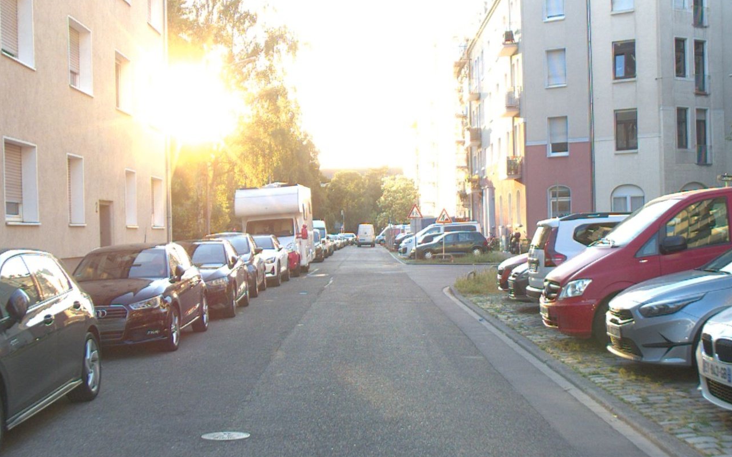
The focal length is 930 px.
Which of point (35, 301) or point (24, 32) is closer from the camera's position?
point (35, 301)

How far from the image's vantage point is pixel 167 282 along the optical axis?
40.8ft

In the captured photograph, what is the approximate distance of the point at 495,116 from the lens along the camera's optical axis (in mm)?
62800

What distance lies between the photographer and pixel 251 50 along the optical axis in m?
45.8

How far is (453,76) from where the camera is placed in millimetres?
76020

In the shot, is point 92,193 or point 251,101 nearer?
point 92,193

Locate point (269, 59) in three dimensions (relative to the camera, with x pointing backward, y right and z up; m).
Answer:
(-46.58, -4.82, 8.04)

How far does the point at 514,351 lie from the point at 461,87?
66056 millimetres

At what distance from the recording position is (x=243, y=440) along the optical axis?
22.1 ft

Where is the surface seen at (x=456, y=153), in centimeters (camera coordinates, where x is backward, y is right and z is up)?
(-7582, 740, 583)

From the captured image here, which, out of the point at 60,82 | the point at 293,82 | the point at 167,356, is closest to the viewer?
the point at 167,356

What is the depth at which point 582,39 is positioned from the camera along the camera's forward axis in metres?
48.8

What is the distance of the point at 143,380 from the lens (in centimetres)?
950

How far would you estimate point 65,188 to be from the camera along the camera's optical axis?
69.0 feet

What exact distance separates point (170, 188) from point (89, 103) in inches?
357

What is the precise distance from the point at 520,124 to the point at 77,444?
47.6 meters

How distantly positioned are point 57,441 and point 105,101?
18.7m

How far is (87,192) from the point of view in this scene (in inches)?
893

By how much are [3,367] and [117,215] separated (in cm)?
1936

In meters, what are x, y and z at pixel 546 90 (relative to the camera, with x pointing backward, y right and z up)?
(-49.88, 9.73, 7.12)

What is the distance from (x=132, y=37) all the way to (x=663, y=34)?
97.6 ft

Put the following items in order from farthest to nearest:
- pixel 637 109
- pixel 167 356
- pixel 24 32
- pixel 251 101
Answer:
1. pixel 637 109
2. pixel 251 101
3. pixel 24 32
4. pixel 167 356

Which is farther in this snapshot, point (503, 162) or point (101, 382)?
point (503, 162)
